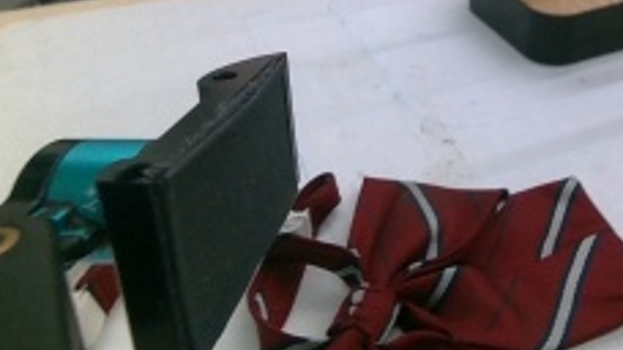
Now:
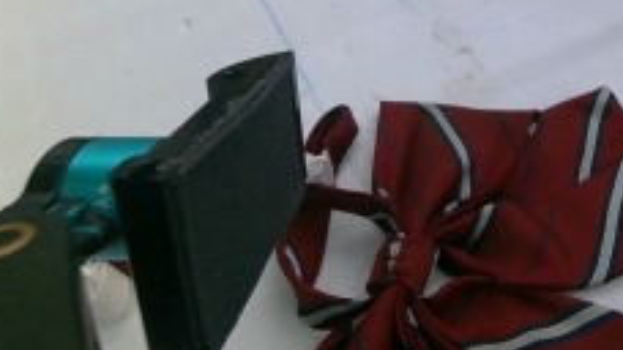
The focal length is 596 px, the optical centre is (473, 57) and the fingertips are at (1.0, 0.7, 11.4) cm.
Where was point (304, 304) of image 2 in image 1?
[266, 348]
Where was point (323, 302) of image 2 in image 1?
[285, 341]
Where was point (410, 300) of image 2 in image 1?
[366, 344]
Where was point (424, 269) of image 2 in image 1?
[384, 318]
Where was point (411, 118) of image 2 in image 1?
[390, 192]
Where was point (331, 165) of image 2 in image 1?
[311, 223]
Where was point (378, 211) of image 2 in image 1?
[348, 265]
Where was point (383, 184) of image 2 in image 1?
[357, 244]
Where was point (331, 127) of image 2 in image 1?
[316, 190]
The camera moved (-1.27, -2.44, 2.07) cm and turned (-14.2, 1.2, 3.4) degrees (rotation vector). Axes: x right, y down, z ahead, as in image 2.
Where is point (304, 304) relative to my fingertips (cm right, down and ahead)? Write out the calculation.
Match in image 1: (266, 348)
Lens distortion: small
Without the rotation = (266, 348) rotated by (14.2, -1.2, -3.4) degrees = (282, 194)
Parallax in y = 194 - 304 = -110 px
Pixels from centre = 194 - 57 = 137 px
Depth = (focal length * move down - pixels from centre * move ahead) / parallax = (596 * (-2.44) - 137 * 2.07) / (-110) = (-1454.24 - 283.59) / (-110) = -1737.83 / (-110) = 15.8 cm
Right of the camera = (x - centre x) * depth / focal length = (304 - 473) * 15.8 / 596 = -4.5 cm
Down from the camera = (y - centre y) * depth / focal length = (304 - 57) * 15.8 / 596 = 6.5 cm
Offset = (right, down, depth) - fingertips = (-4.5, 6.5, 15.8) - (1.0, 0.7, 11.4) = (-5.5, 5.8, 4.4) cm
Would closing now pinch that exact spot? no
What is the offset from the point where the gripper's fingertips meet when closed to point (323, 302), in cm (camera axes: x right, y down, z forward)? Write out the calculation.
Match in image 1: (285, 341)
Lens distortion: small
Without the rotation = (285, 341) rotated by (14.2, -1.2, -3.4) degrees = (299, 187)
Parallax in y = 187 - 302 = -115 px
Pixels from centre = 187 - 57 = 130 px
Depth = (focal length * move down - pixels from centre * move ahead) / parallax = (596 * (-2.44) - 130 * 2.07) / (-115) = (-1454.24 - 269.1) / (-115) = -1723.34 / (-115) = 15.0 cm
Right of the camera = (x - centre x) * depth / focal length = (323 - 473) * 15.0 / 596 = -3.8 cm
Down from the camera = (y - centre y) * depth / focal length = (302 - 57) * 15.0 / 596 = 6.2 cm
Offset = (right, down, depth) - fingertips = (-3.8, 6.2, 15.0) - (1.0, 0.7, 11.4) = (-4.8, 5.5, 3.6) cm
Would closing now pinch that exact spot? no
